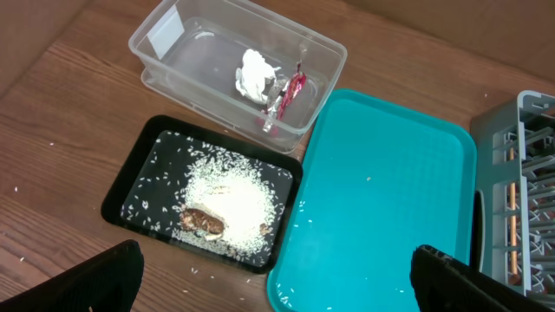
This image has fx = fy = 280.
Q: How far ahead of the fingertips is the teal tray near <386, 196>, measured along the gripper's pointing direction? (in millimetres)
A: 338 mm
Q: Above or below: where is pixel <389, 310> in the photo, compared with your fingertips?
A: below
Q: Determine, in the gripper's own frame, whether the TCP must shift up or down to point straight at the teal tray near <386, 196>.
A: down
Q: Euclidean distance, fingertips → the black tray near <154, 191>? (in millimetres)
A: 406 mm
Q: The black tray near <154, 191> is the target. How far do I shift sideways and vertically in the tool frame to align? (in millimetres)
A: 197 mm left and 176 mm down
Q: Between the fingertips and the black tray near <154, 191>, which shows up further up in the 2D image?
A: the black tray near <154, 191>
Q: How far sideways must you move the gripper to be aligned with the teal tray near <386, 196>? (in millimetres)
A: 188 mm right
